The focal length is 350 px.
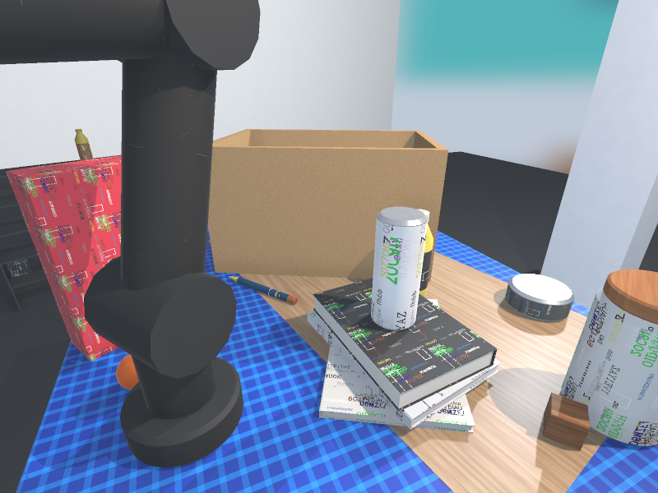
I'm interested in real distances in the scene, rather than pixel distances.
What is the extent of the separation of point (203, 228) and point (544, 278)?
0.505 m

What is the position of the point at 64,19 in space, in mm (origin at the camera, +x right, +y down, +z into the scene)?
(-117, -100, 153)

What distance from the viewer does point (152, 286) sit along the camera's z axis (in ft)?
0.852

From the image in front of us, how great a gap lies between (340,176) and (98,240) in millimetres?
328

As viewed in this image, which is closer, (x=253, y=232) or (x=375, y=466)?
(x=375, y=466)

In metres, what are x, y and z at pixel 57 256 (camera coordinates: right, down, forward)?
(-0.285, 0.011, 0.364)

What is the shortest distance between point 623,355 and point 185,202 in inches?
14.96

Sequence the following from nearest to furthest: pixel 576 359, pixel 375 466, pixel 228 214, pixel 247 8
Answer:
pixel 247 8
pixel 375 466
pixel 576 359
pixel 228 214

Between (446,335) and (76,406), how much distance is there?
1.315 feet

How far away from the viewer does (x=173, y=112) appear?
0.237 meters

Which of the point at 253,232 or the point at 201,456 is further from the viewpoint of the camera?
the point at 253,232

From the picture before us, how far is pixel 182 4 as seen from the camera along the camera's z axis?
0.683ft

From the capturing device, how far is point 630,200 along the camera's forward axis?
4.925 feet

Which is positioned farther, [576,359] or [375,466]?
[576,359]

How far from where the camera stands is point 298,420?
346mm

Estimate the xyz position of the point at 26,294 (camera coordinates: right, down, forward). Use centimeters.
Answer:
(-166.9, 26.6, 191.7)

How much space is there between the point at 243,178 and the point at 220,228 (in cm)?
10.0

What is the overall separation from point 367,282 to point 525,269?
6.782 feet

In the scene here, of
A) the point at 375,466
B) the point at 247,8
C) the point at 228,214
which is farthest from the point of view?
the point at 228,214

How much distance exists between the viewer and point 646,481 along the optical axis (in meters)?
0.292

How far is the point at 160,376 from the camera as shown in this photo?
287 mm

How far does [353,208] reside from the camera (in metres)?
0.553

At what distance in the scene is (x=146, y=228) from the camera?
25.1 cm
